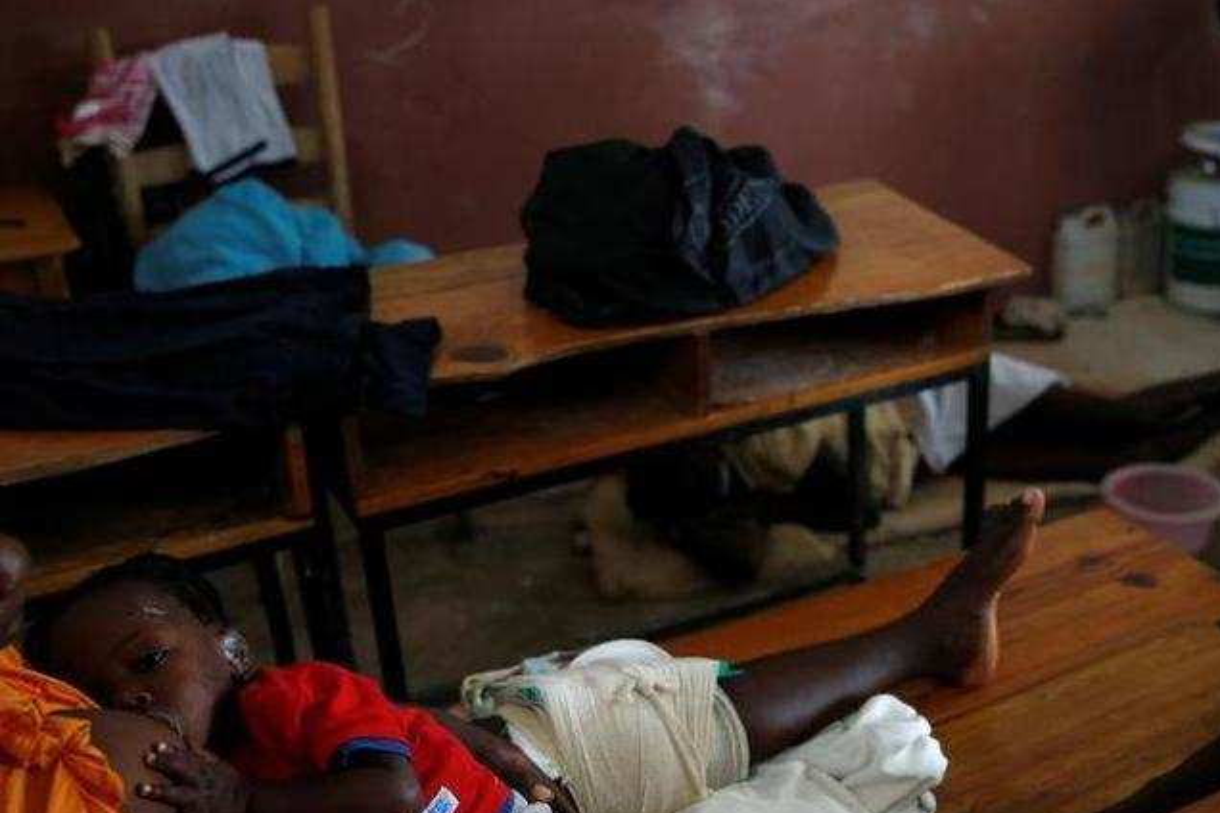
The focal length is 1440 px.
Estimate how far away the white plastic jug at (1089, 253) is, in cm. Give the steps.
Endpoints: (1086, 206), (1084, 315)
Real span ≈ 37.9 cm
Apparent span = √((1086 - 1084)² + (315 - 206)²) = 109 px
Depth = focal length · real span / apparent span = 1440 · 37.9 / 109 = 500.7 cm
